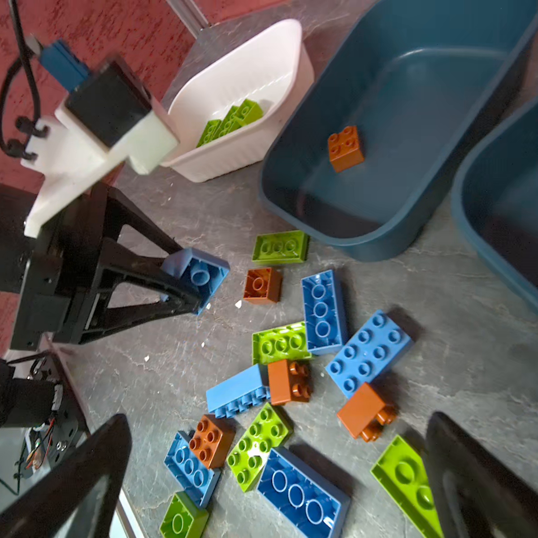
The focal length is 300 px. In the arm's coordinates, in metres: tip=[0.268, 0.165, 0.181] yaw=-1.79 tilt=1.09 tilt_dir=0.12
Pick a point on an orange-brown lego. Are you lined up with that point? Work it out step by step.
Orange-brown lego: at (365, 413)
Where the gripper would land if it went straight down: (392, 439)
Offset right in the image ≈ -0.009 m
Offset up in the image ≈ 0.014 m
Image right, in the arm's axes = (cos(yaw), sin(yaw)) = (cos(-1.79), sin(-1.79)) = (-0.217, -0.976)
Image up, in the arm's axes = (-sin(yaw), cos(yaw)) = (0.976, -0.217)
Move = offset right * image right + offset up * image up = -0.009 * (-0.217, -0.976) + 0.014 * (0.976, -0.217) = (0.016, 0.006) m
New position = tip + move = (0.268, 0.165) + (0.016, 0.006) = (0.284, 0.171) m
Distance to move = sqrt(0.016^2 + 0.006^2) = 0.017 m
Lined up (within 0.02 m)? 0.017 < 0.02, so yes
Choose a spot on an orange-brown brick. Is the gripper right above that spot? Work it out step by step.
Orange-brown brick: at (288, 374)
Where the gripper would land if it went straight down: (392, 439)
Offset right in the image ≈ -0.069 m
Offset up in the image ≈ 0.045 m
Image right, in the arm's axes = (cos(yaw), sin(yaw)) = (cos(-1.79), sin(-1.79)) = (-0.217, -0.976)
Image up, in the arm's axes = (-sin(yaw), cos(yaw)) = (0.976, -0.217)
Move = offset right * image right + offset up * image up = -0.069 * (-0.217, -0.976) + 0.045 * (0.976, -0.217) = (0.059, 0.058) m
New position = tip + move = (0.268, 0.165) + (0.059, 0.058) = (0.327, 0.223) m
Distance to move = sqrt(0.059^2 + 0.058^2) = 0.083 m
Lined up (within 0.02 m)? 0.083 >= 0.02, so no
